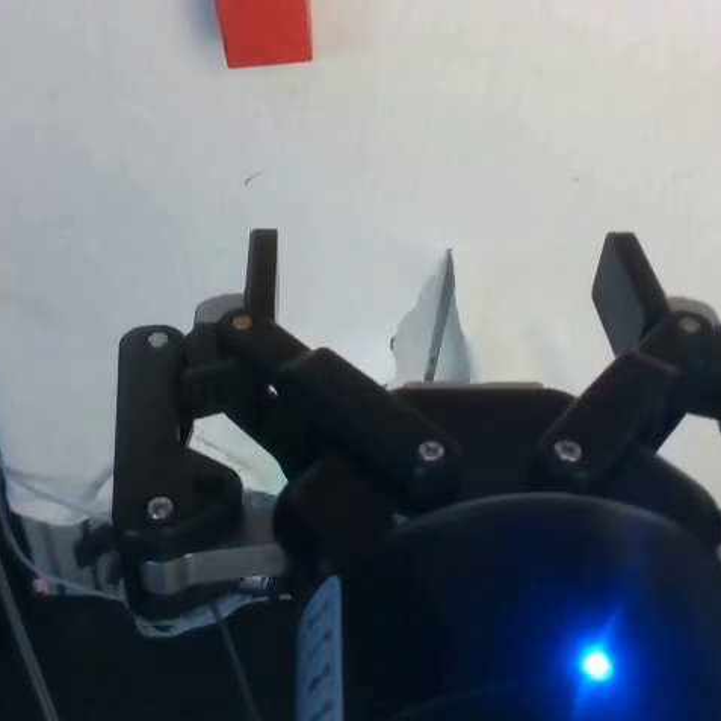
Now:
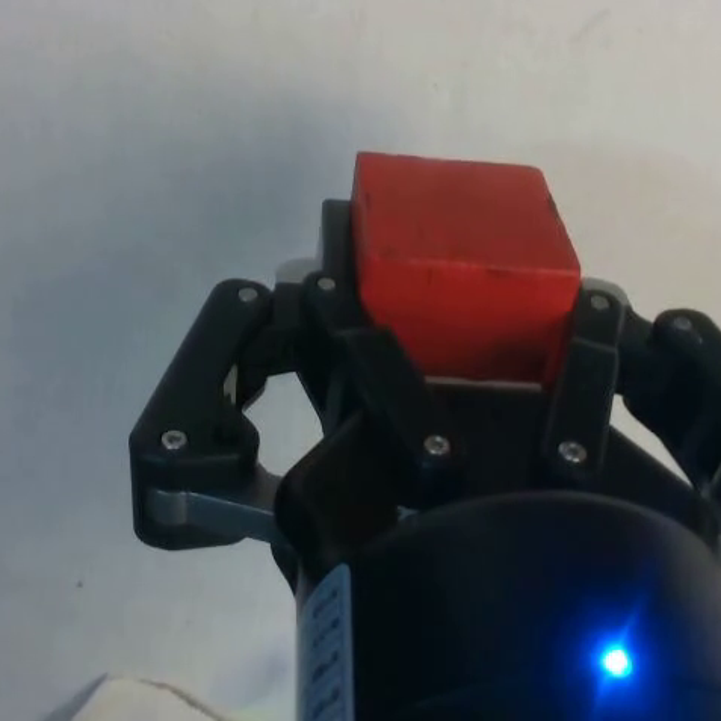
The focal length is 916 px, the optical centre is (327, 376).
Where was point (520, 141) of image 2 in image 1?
[356, 26]
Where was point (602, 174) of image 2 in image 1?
[411, 43]
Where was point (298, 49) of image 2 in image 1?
out of view
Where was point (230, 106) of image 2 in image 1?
[174, 20]
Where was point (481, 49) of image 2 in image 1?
out of view
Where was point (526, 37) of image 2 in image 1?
out of view
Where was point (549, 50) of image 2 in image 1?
out of view
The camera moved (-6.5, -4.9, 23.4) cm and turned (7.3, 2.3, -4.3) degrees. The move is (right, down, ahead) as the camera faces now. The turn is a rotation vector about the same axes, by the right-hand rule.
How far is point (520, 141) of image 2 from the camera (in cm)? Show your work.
Same point in image 1: (356, 26)
Lens distortion: small
Without the rotation = (356, 26) rotated by (-7.3, -2.3, 4.3) degrees = (340, 156)
Disparity in x = 340 − 520 = -180 px
Pixels from centre = 340 − 327 = 13 px
Depth = (focal length × move right − pixels from centre × move ahead) / disparity = (916 × (-6.5) − 13 × 23.4) / (-180) = (-5954 − 304.2) / (-180) = -6258.2 / (-180) = 34.8 cm
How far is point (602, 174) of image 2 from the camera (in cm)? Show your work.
Same point in image 1: (411, 43)
Lens distortion: small
Without the rotation = (411, 43) rotated by (-7.3, -2.3, 4.3) degrees = (391, 176)
Disparity in x = 391 − 602 = -211 px
Pixels from centre = 391 − 327 = 64 px
Depth = (focal length × move right − pixels from centre × move ahead) / disparity = (916 × (-6.5) − 64 × 23.4) / (-211) = (-5954 − 1497.6) / (-211) = -7451.6 / (-211) = 35.3 cm
